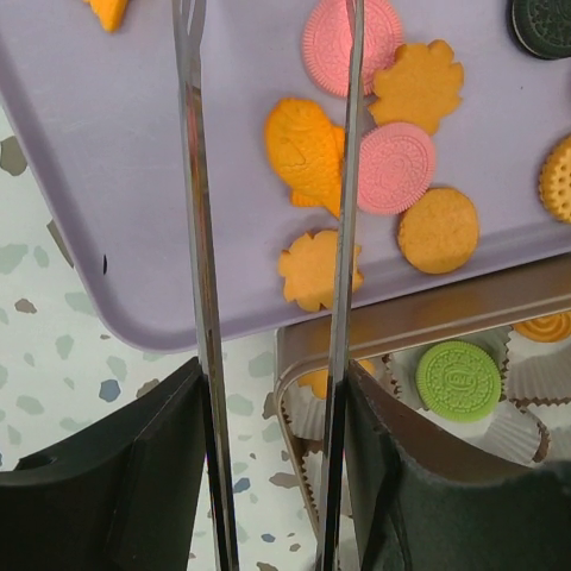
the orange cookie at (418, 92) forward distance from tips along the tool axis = 117mm
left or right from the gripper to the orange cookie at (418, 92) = Right
